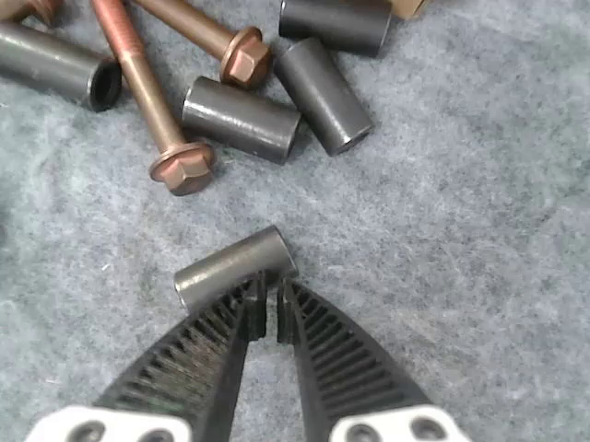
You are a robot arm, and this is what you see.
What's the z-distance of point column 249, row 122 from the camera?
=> 0.126 m.
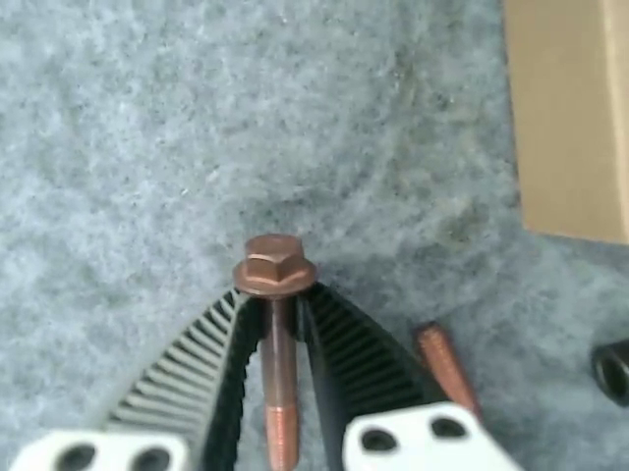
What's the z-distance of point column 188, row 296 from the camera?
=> 0.126 m.
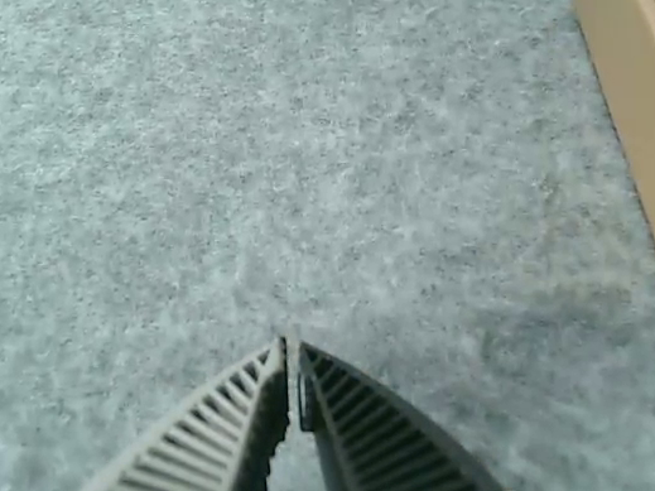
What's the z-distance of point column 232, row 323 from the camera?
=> 0.167 m.
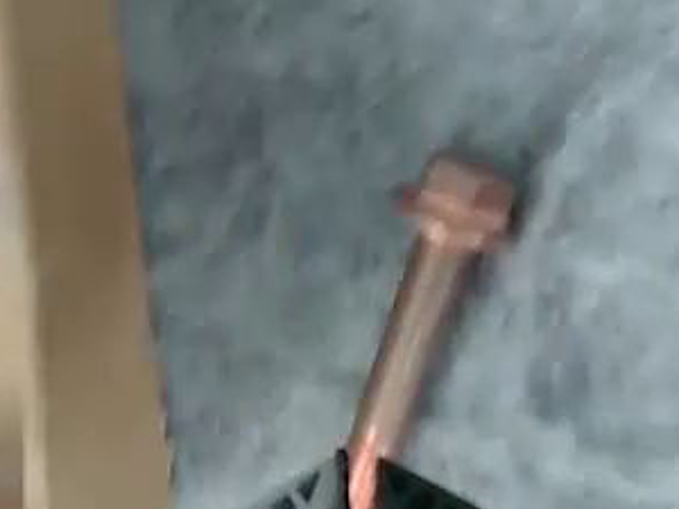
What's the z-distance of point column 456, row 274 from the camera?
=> 0.150 m.
